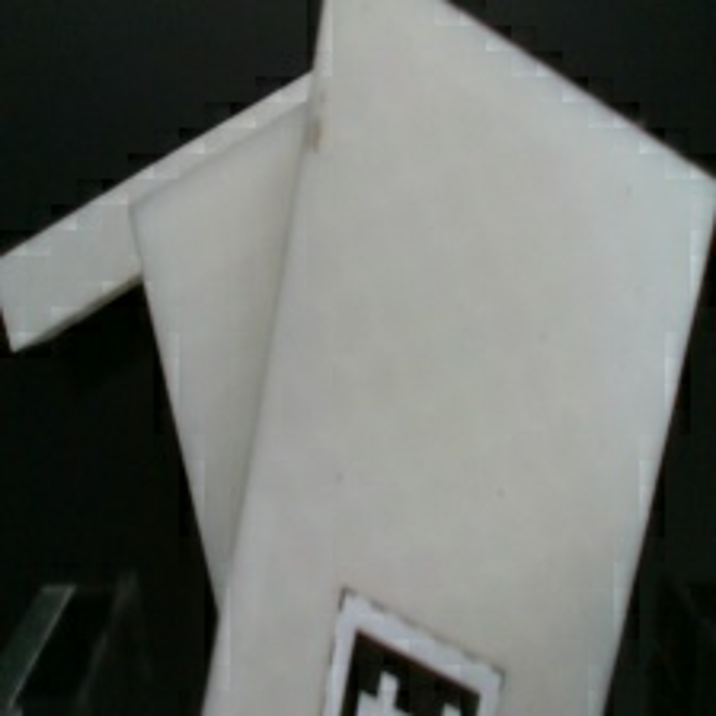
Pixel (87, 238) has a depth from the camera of 19 cm.
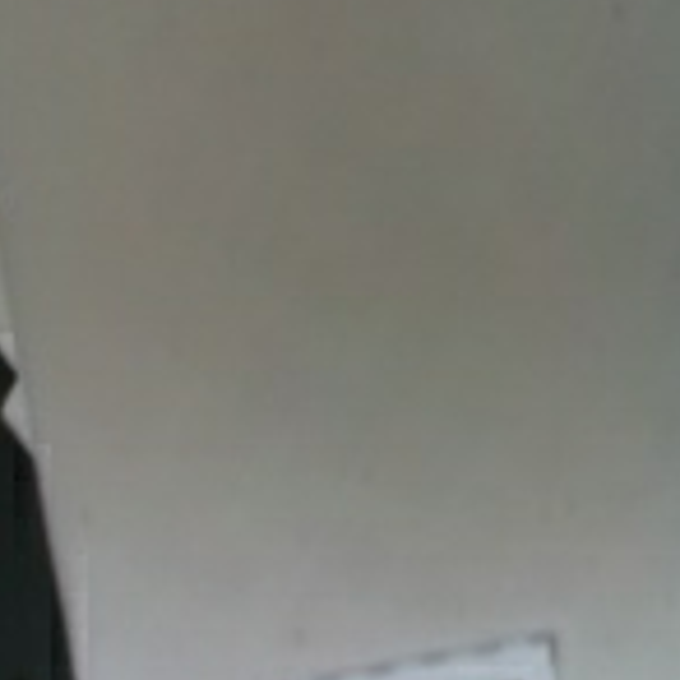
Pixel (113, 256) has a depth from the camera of 5 cm.
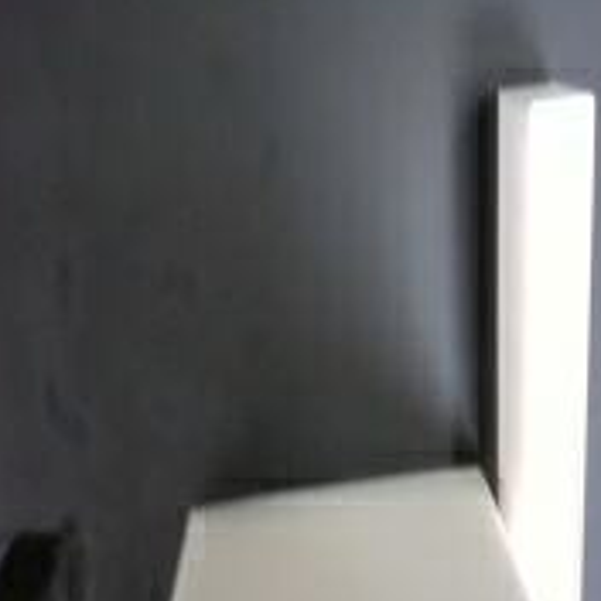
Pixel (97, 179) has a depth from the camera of 20 cm.
